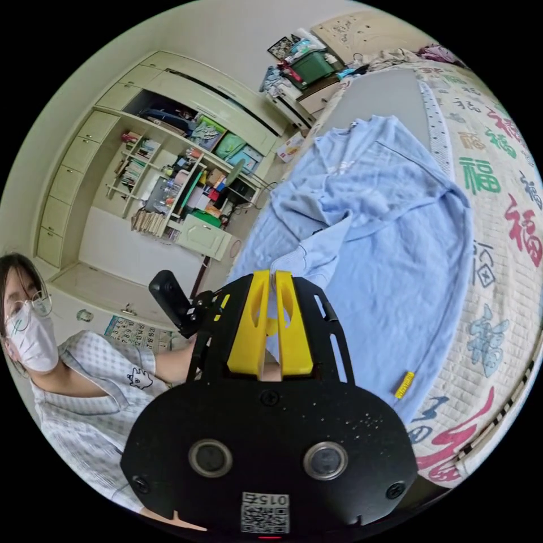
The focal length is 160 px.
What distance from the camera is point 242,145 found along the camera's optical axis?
2163mm

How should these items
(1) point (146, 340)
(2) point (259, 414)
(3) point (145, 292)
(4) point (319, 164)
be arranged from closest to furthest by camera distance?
(2) point (259, 414)
(4) point (319, 164)
(1) point (146, 340)
(3) point (145, 292)

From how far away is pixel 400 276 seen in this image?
0.232 m

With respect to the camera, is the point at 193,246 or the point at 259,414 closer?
the point at 259,414

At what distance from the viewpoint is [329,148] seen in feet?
1.680

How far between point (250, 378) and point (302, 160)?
31.23 inches

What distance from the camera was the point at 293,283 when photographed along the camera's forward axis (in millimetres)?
107

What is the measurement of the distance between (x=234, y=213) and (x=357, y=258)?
311.5 cm

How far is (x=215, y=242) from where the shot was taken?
255.5 centimetres

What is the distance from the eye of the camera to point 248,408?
40 millimetres

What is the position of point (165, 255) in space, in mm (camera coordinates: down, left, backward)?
(-362, 2139, -2714)

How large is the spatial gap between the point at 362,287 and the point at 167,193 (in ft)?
9.219

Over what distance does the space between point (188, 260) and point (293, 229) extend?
3177 mm

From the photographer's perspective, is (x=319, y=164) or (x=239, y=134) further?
(x=239, y=134)

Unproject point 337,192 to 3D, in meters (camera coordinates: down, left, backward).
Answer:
(-0.235, -0.183, -0.400)

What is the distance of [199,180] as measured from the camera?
90.96 inches

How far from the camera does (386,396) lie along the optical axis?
0.171 metres

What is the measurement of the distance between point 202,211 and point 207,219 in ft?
0.622

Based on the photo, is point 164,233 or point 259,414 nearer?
point 259,414

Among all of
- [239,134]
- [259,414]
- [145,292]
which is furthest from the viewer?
[145,292]

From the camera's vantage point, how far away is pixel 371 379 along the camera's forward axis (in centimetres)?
20.8

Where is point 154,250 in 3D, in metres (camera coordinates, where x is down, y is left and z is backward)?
(-0.451, 2.310, -2.553)

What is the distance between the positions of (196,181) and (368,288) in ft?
8.941
